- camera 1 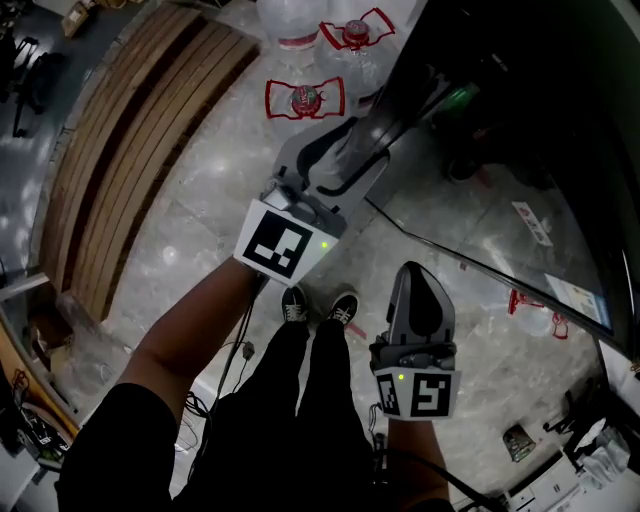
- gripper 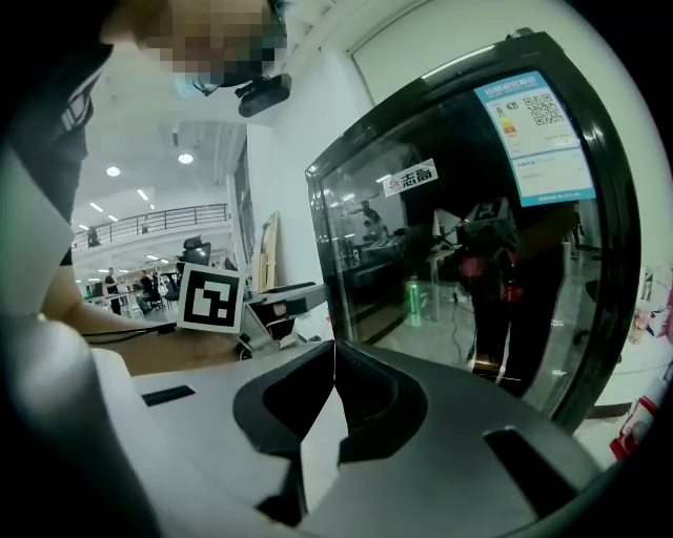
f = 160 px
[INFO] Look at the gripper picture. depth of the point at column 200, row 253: 1.8 m
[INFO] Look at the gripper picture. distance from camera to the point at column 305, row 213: 1.3 m
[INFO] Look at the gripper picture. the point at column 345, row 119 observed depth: 0.8 m
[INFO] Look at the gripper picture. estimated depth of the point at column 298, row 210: 1.4 m
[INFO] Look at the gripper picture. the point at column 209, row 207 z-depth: 5.2 m
